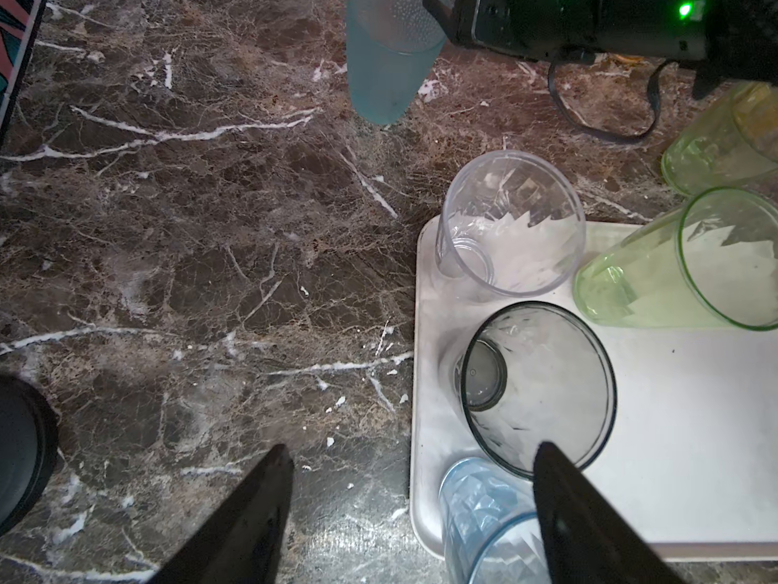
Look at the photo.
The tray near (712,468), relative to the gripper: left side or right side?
Right, as far as I can tell.
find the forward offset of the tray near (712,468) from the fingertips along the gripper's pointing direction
About 14.3 centimeters, forward only.
